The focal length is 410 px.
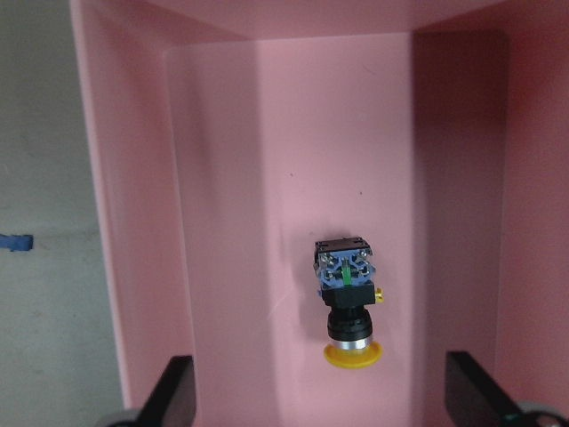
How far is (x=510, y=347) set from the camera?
289 millimetres

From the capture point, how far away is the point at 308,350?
0.298m

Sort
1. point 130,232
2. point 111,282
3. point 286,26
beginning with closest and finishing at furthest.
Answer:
1. point 111,282
2. point 130,232
3. point 286,26

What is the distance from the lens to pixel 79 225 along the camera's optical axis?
284 mm

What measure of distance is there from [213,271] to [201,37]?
150 millimetres

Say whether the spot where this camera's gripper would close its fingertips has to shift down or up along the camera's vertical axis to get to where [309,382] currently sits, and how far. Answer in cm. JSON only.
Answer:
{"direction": "down", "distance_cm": 6.4}

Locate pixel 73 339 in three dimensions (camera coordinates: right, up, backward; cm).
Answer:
(-15.4, -9.0, -29.9)

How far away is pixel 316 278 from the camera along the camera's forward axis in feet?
0.952

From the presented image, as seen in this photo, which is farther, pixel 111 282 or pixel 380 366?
pixel 380 366

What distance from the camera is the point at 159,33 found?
0.233 metres

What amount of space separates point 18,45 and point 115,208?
0.158m

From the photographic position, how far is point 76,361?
11.89 inches

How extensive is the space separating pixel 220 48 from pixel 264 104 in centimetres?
4.4

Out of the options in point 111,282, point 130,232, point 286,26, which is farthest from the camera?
point 286,26

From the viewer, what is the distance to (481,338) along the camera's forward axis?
30.3 cm

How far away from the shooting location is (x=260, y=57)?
26.2 cm

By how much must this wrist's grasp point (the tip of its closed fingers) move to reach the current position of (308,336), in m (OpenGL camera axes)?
(0.004, -0.029, -0.136)

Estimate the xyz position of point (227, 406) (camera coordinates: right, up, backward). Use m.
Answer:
(-0.043, -0.140, -0.301)

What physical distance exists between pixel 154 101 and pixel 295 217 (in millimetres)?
115

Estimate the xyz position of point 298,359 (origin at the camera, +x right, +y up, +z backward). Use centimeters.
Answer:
(0.9, -10.5, -29.9)

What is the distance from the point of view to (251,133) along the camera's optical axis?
270 millimetres

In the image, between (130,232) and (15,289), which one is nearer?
(130,232)

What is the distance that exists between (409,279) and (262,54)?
0.183 meters

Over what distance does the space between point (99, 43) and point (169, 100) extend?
0.084 meters

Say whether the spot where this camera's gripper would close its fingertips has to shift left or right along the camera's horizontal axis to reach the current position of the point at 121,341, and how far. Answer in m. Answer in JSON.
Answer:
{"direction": "left", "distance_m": 0.088}

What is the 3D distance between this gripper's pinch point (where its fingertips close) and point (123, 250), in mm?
105

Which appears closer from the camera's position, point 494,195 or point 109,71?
point 109,71
